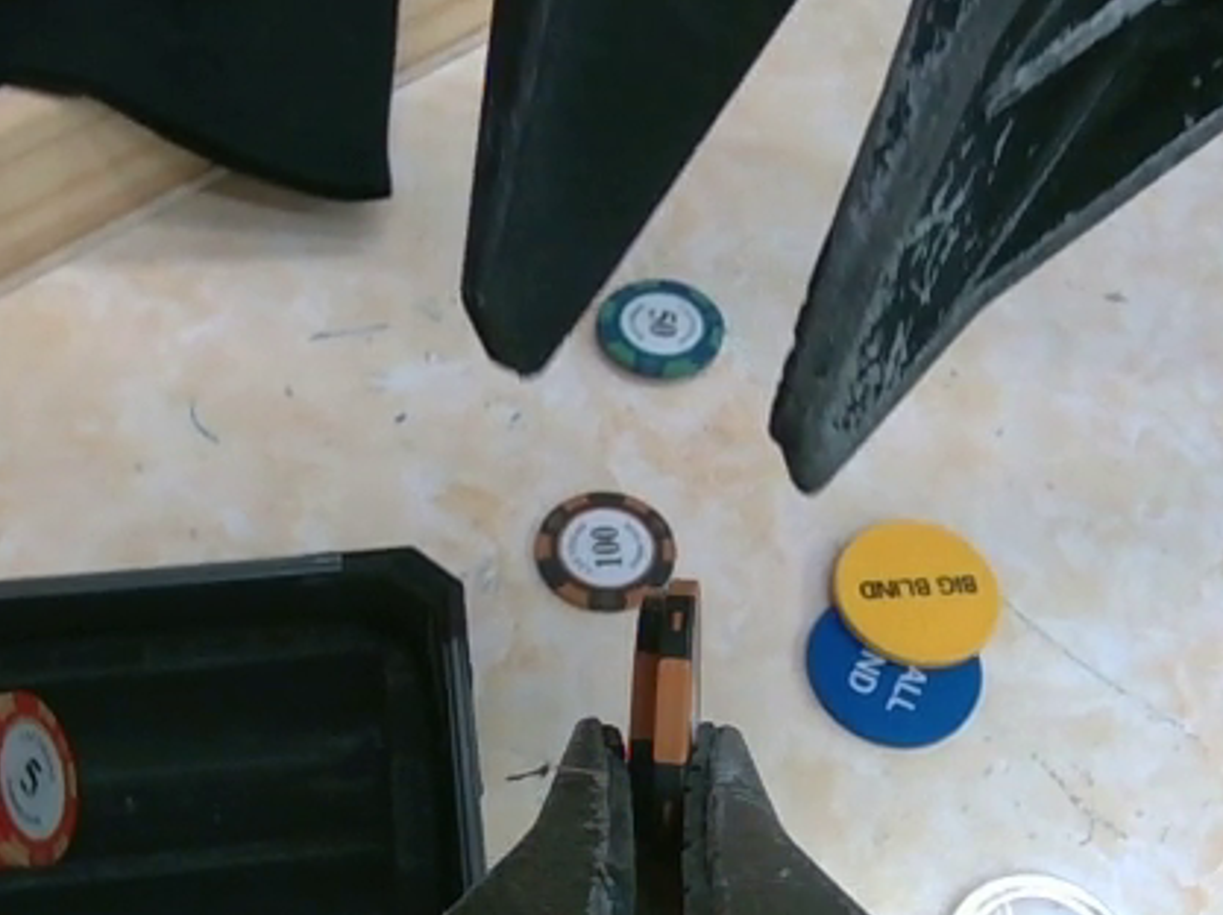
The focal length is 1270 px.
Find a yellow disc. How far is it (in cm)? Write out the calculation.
Pixel: (916, 588)
Opposite edges: (834, 595), (998, 595)
Size in the image = 998 - 834 = 164 px
Physical size ~ 4.8 cm
Distance from the camera = focal length * physical size / size in the image = 1270 * 4.8 / 164 = 37.2 cm
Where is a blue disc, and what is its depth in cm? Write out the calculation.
Pixel: (898, 705)
Opposite edges: (808, 662), (969, 714)
Size in the image = sqrt((969 - 808)**2 + (714 - 662)**2) = 169 px
Physical size ~ 4.6 cm
Distance from the camera = focal length * physical size / size in the image = 1270 * 4.6 / 169 = 34.6 cm
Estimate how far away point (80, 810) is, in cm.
29.9
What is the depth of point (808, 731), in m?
0.341
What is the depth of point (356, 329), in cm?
40.1
